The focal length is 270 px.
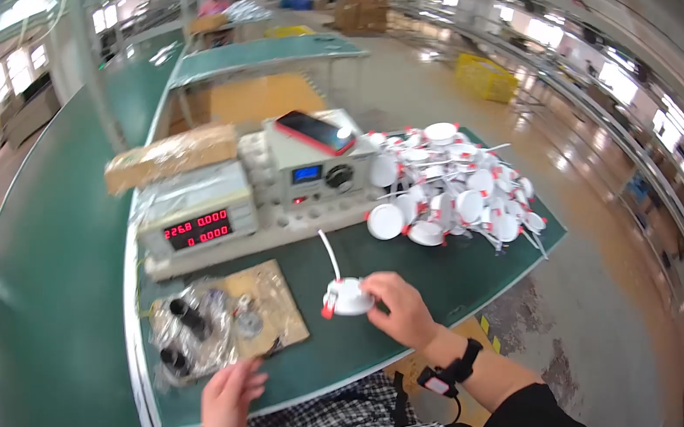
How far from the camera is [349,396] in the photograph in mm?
457

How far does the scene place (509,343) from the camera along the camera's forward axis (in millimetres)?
1113

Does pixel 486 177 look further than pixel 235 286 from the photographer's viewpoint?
Yes

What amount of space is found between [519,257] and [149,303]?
86.8 cm

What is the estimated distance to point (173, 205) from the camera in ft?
1.253

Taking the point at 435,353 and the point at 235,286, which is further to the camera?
the point at 235,286

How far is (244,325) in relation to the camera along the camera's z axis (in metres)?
0.403

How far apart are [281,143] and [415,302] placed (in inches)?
14.78

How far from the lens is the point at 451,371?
1.066 feet

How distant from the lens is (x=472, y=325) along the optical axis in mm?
1159

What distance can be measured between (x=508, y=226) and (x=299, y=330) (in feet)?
1.787

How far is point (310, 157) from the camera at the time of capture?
486mm

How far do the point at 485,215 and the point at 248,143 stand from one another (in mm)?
637

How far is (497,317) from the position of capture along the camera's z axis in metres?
1.209

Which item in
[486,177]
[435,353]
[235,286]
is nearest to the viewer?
[435,353]

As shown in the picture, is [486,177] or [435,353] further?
[486,177]

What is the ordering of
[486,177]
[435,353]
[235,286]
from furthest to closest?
1. [486,177]
2. [235,286]
3. [435,353]

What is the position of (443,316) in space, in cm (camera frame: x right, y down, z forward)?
(19.5, 19.5, 45.7)

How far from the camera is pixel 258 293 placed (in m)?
0.454

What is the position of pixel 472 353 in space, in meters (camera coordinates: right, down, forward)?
(0.191, 0.202, 0.316)

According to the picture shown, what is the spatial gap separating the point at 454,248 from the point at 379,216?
185mm

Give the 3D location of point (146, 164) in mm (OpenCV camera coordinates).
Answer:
(-386, -99, 416)

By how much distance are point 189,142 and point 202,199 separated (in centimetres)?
13.9
